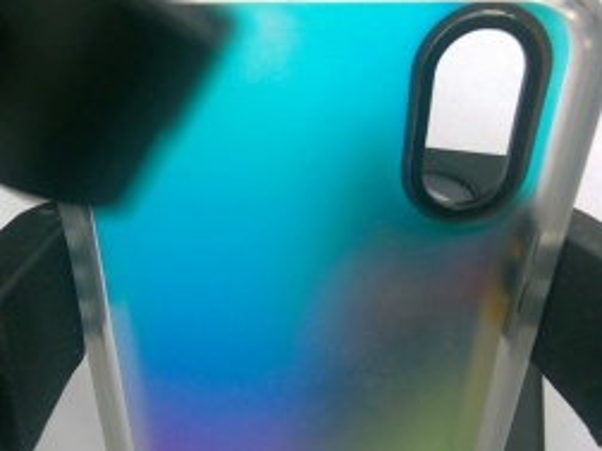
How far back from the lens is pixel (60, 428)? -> 19.2 centimetres
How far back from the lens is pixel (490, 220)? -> 7.7 centimetres
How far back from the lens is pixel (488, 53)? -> 30.9 centimetres
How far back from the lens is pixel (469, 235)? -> 7.7 centimetres
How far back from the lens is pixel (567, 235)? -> 8.1 centimetres
